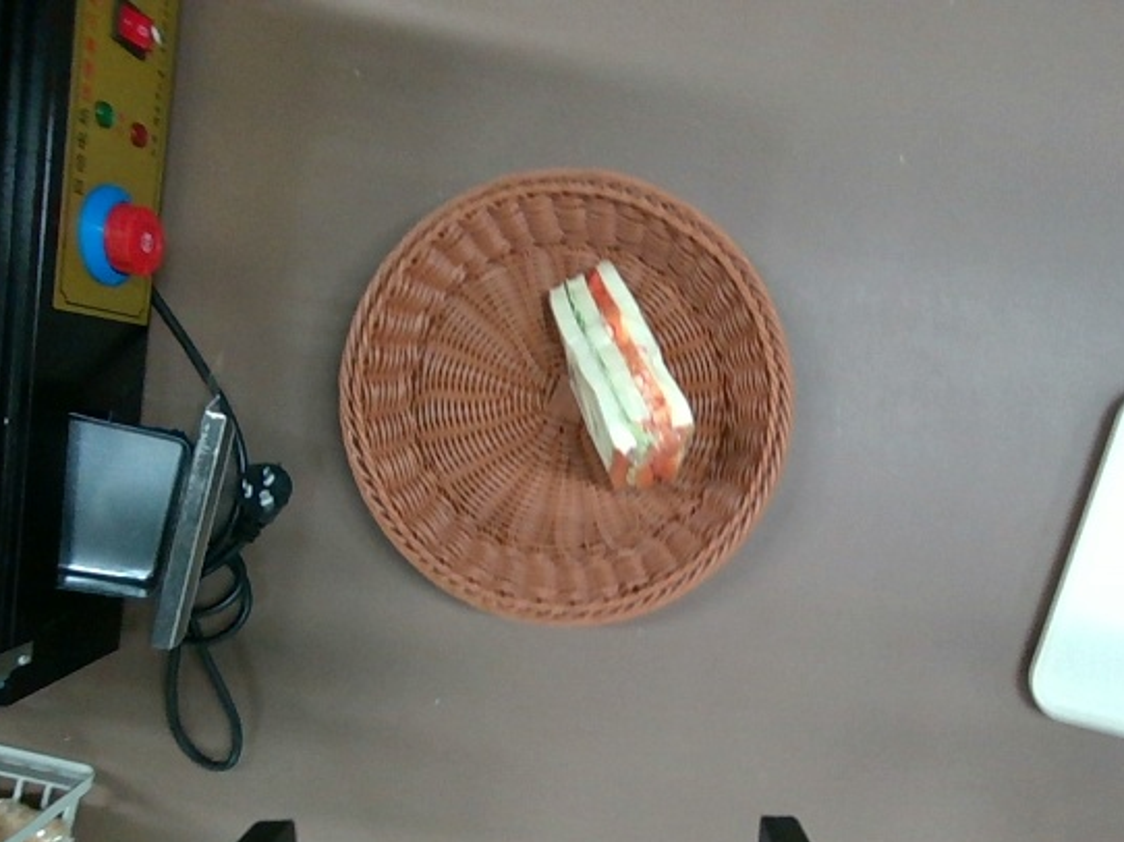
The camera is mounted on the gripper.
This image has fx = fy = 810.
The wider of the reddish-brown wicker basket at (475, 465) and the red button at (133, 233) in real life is the reddish-brown wicker basket.
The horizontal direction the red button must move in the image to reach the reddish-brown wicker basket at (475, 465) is right.
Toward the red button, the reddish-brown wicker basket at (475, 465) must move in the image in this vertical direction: up.
